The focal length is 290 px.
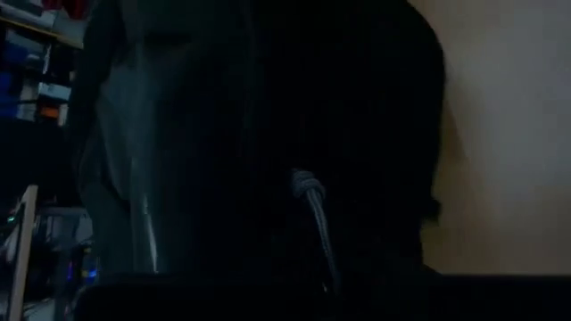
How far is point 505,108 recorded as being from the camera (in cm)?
14.7

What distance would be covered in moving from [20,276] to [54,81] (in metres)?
2.109

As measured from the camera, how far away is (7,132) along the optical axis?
8.917 feet

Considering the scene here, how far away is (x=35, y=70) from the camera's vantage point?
9.474 ft

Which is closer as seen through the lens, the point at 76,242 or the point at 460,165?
the point at 460,165

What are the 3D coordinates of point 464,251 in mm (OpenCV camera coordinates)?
(94, 46, 152)

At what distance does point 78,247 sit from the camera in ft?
7.435

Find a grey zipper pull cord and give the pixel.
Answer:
(310,201)

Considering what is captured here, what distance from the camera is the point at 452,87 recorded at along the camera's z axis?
16.6 centimetres

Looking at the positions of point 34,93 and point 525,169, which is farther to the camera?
point 34,93

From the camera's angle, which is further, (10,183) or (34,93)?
(34,93)

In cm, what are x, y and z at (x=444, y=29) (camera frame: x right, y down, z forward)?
(9.6, -8.1, 17.4)

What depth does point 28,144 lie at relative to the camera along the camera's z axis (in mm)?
2783

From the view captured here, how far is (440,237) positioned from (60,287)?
9.610 feet

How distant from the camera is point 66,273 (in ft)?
7.219

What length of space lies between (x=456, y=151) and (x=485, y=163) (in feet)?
0.052

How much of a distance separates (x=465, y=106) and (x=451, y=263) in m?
0.087

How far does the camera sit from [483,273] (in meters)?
0.145
